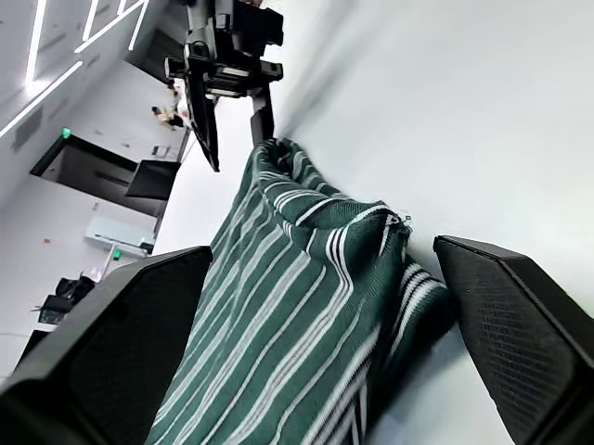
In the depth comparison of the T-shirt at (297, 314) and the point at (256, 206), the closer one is the T-shirt at (297, 314).
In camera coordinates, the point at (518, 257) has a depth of 6.6 centimeters.
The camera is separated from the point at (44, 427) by 4.4 centimeters.
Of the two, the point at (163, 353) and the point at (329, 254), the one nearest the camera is the point at (163, 353).
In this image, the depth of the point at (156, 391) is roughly 6.9 centimeters.
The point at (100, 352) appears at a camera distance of 5.3 centimeters.
